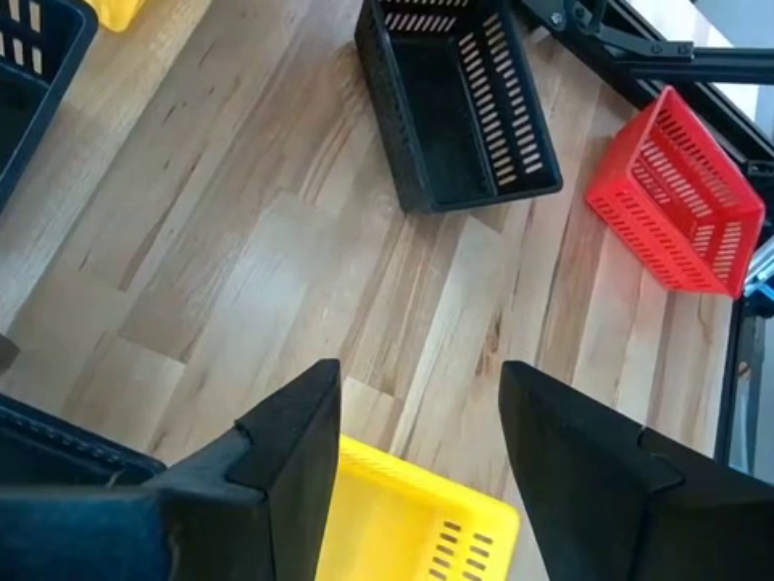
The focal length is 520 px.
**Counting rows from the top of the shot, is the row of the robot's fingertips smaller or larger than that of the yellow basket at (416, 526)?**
smaller

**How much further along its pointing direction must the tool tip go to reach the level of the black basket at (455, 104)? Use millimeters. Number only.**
322

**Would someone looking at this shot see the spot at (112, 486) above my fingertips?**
no

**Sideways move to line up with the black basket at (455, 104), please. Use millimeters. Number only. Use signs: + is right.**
44

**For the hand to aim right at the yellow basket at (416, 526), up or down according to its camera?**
down

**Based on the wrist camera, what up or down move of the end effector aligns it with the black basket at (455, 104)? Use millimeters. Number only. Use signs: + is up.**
57

